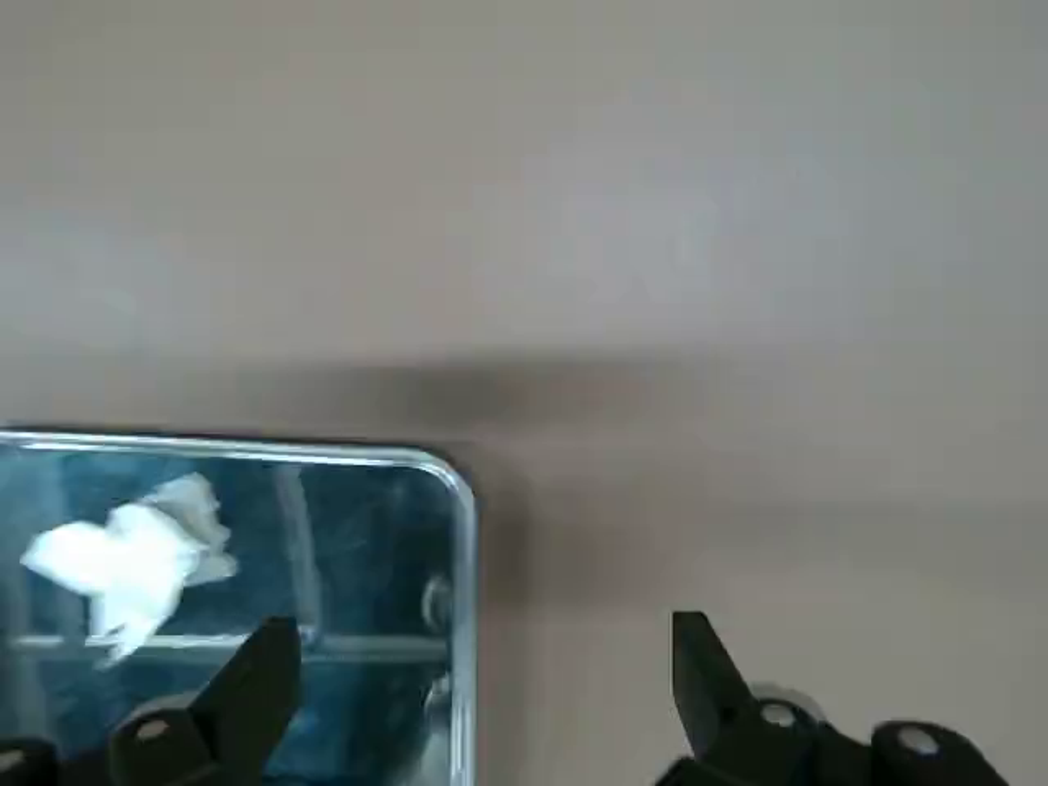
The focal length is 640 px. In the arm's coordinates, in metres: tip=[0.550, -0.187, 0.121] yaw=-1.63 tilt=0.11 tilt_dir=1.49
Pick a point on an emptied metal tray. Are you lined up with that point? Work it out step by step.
Emptied metal tray: pixel (351, 539)
Spot straight below the gripper: (537, 490)
Offset right in the picture ≈ -0.082 m
Offset up in the picture ≈ -0.022 m
Picture right, in the arm's axes = (cos(yaw), sin(yaw)) = (cos(-1.63), sin(-1.63)) = (-0.059, -0.998)
Picture up, in the arm's axes = (-sin(yaw), cos(yaw)) = (0.998, -0.059)
Move = offset right × picture right + offset up × picture up = -0.082 × (-0.059, -0.998) + (-0.022) × (0.998, -0.059) = (-0.017, 0.083) m
New position = tip + move = (0.550, -0.187) + (-0.017, 0.083) = (0.533, -0.104) m
Distance to move = √((-0.017)² + 0.083²) = 0.085 m
Lined up (within 0.02 m)? 0.085 ≥ 0.02, so no
